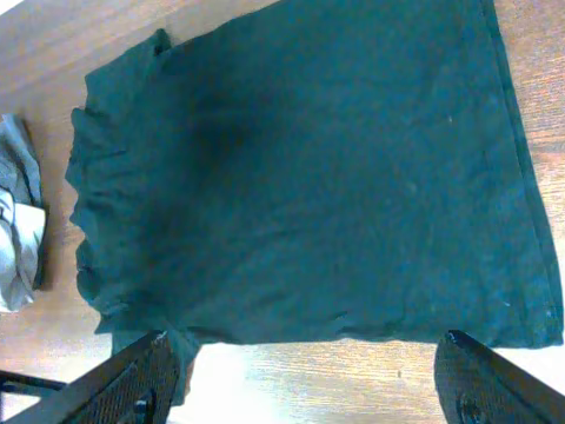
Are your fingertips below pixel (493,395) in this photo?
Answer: no
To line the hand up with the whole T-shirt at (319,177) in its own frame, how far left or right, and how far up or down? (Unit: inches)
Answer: right: 0.6 inches, down: 2.3 inches
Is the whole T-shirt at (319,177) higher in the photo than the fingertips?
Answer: yes
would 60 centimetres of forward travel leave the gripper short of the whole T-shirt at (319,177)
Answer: no
